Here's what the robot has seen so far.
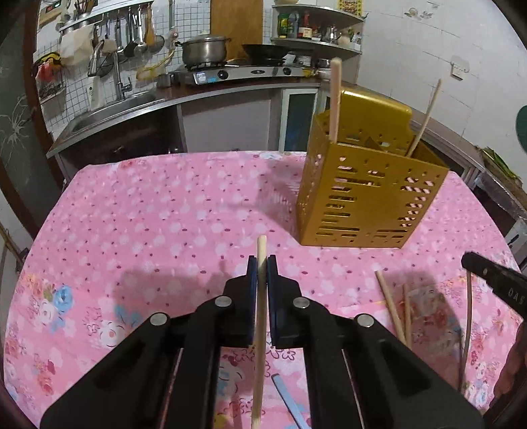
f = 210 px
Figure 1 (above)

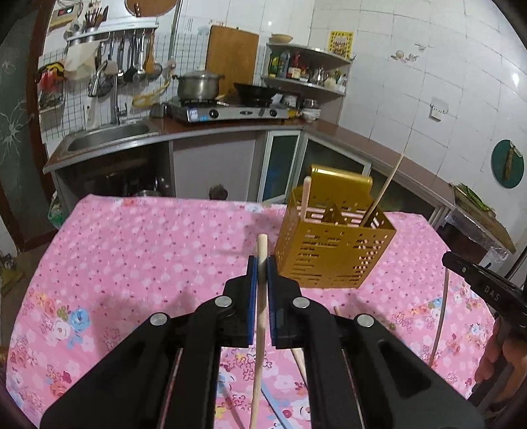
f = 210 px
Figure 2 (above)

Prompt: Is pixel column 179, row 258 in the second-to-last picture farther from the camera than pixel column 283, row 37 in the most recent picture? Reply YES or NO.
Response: NO

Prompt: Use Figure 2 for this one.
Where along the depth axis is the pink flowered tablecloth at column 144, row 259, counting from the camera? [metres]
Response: 0.291 meters

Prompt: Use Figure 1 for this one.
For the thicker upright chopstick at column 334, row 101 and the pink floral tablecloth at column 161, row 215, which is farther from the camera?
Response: the pink floral tablecloth

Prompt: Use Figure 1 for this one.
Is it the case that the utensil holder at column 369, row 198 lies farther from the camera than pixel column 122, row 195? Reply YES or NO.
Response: NO

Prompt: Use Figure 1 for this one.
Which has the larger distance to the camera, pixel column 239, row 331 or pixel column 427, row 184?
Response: pixel column 427, row 184

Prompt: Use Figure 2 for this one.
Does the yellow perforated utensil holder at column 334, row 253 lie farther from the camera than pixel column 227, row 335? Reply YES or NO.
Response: YES

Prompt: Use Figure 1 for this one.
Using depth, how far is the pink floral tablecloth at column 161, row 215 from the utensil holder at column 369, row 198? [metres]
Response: 0.251 meters

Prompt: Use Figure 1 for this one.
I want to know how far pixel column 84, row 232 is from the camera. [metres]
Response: 0.217 meters

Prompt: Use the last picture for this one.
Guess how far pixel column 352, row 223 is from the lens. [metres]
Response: 0.333 meters

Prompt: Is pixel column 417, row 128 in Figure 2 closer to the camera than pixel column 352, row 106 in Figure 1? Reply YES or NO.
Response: NO

